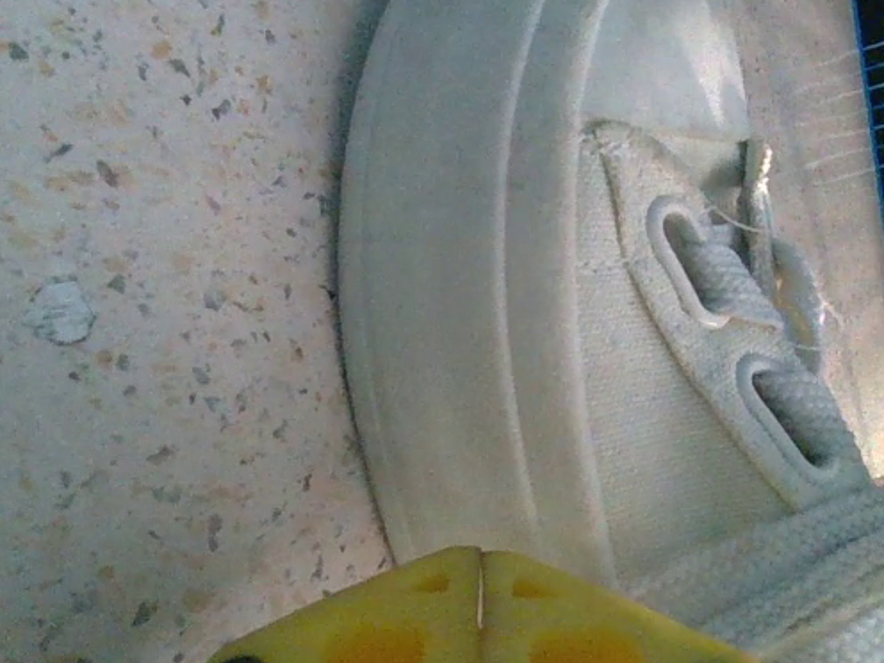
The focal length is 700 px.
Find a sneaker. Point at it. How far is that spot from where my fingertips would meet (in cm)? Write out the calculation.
Where the fingertips would meet: pixel (479, 590), depth ≈ 9.3 cm
Sneaker: pixel (580, 314), depth ≈ 10.0 cm
Forward = object depth − fingertip depth = 10.0 − 9.3 = 0.7 cm
Right of the fingertips ≈ 1.4 cm
Down from the fingertips ≈ -3.7 cm
Straight-line distance = √(forward² + right² + down²) = √(0.7² + 1.4² + (-3.7)²) = 4.0 cm
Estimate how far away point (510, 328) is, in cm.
9.9
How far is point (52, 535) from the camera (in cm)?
8.4
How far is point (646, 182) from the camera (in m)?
0.109
